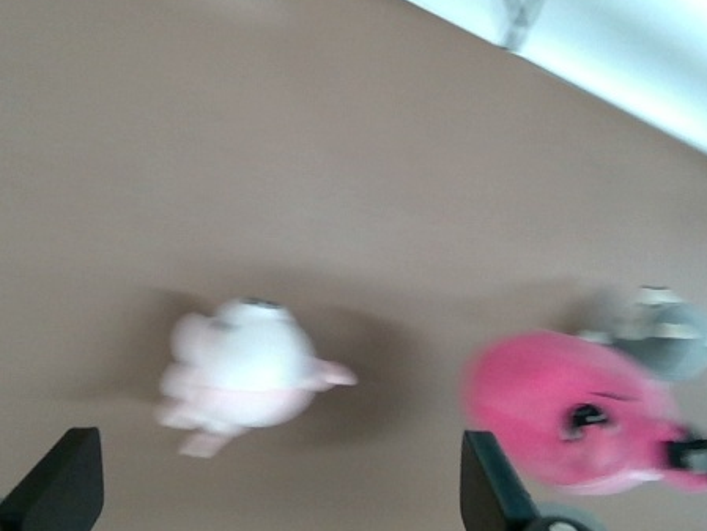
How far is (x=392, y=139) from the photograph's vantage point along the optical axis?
74.2cm

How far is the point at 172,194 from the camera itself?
24.27 inches

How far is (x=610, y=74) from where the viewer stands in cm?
90.2

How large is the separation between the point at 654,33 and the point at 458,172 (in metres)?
0.396

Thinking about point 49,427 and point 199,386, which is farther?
point 49,427

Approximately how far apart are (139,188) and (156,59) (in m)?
0.131

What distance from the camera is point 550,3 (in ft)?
2.681

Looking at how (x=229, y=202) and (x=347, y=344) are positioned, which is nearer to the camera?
(x=229, y=202)

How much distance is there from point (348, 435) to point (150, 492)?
23.6 centimetres

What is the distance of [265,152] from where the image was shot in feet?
2.174

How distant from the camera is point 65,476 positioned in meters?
0.128

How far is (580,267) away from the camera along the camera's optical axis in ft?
3.003

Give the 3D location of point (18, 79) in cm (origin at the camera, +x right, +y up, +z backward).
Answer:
(-30.9, 17.1, -53.5)

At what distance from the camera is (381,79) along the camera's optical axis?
0.726 metres

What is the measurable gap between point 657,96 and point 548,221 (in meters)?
0.286

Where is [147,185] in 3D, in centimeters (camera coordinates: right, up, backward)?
(-20.9, 8.1, -60.3)

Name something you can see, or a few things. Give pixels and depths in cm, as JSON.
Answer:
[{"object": "pink toy", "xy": [575, 412], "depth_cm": 53.9}]

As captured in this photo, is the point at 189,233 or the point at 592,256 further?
the point at 592,256
